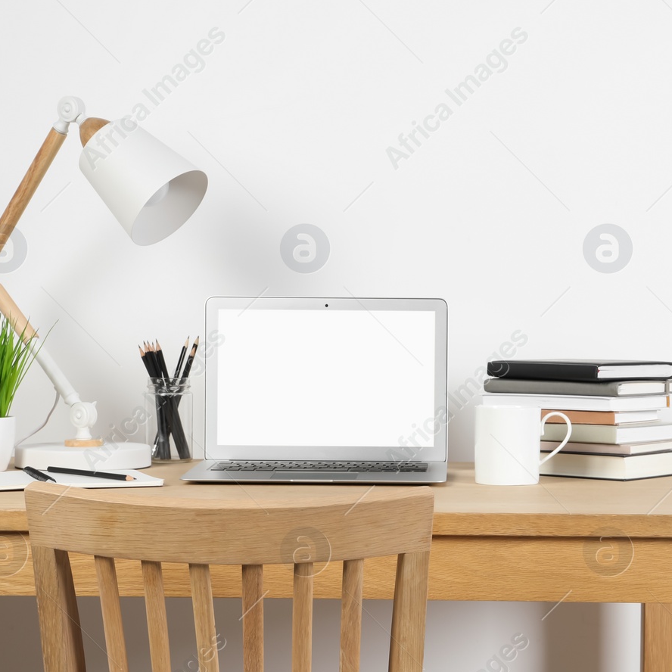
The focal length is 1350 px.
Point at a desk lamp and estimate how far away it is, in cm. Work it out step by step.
Pixel: (140, 214)
Edges: (57, 465), (122, 119)
Span in the image = sqrt((122 - 57)^2 + (465 - 119)^2) = 352 px
Real span ≈ 46.9 cm
Depth = focal length * real span / span in the image = 1350 * 46.9 / 352 = 179.9 cm
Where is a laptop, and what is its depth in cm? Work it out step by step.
Pixel: (324, 390)
Edges: (206, 392), (448, 387)
Span in the image = sqrt((448 - 206)^2 + (392 - 387)^2) = 242 px
Real span ≈ 32.9 cm
Depth = focal length * real span / span in the image = 1350 * 32.9 / 242 = 183.5 cm
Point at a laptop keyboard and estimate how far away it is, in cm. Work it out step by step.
Pixel: (319, 467)
Edges: (213, 467), (426, 467)
Span in the image = 426 - 213 = 213 px
Real span ≈ 28.3 cm
Depth = focal length * real span / span in the image = 1350 * 28.3 / 213 = 179.4 cm
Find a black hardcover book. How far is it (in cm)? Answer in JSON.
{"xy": [581, 368], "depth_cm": 176.5}
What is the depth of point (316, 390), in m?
1.826
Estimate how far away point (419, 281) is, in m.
2.008
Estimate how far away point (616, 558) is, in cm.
151.1
